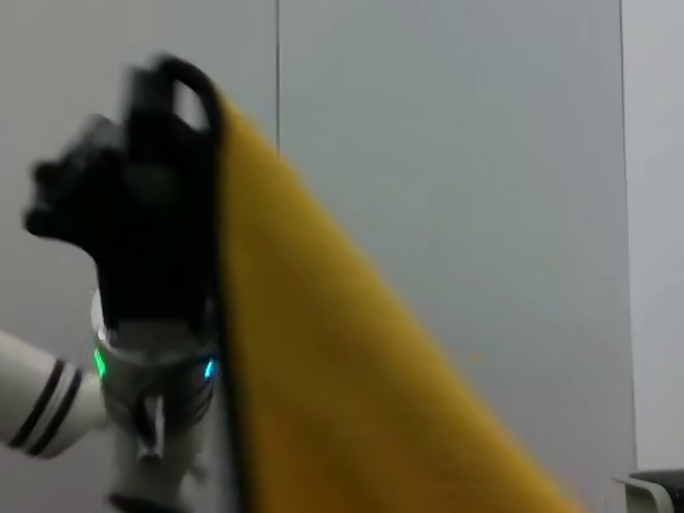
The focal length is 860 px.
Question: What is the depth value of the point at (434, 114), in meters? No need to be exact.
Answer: The depth is 0.91 meters.

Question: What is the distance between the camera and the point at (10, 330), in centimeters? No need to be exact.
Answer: I'd say 75 centimeters.

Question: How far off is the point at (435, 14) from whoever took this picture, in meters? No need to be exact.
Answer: I'd say 0.92 meters.

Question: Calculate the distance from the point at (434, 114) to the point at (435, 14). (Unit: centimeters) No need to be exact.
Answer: Roughly 11 centimeters.

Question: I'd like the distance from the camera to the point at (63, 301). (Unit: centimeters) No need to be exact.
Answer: Approximately 77 centimeters.

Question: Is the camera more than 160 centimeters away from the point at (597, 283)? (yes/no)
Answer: No.

